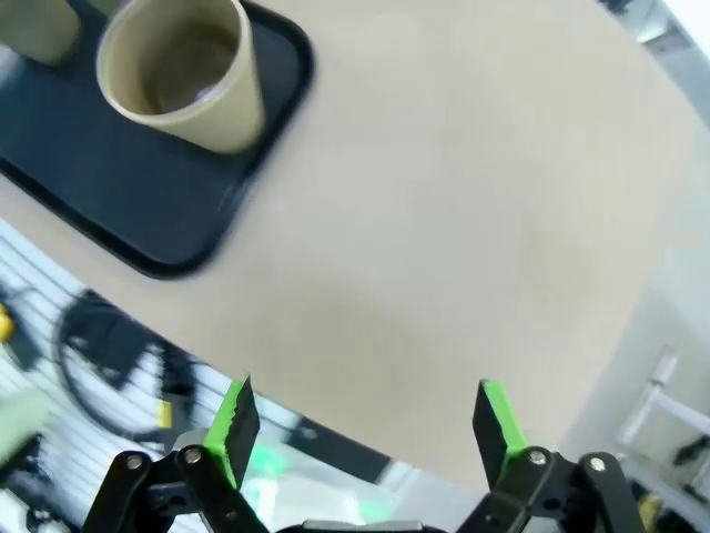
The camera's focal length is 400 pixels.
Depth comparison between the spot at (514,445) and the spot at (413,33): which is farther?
My answer is the spot at (413,33).
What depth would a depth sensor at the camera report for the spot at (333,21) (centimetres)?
It's roughly 32.5 cm from the lens.
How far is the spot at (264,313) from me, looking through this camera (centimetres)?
Roughly 35.7 cm.
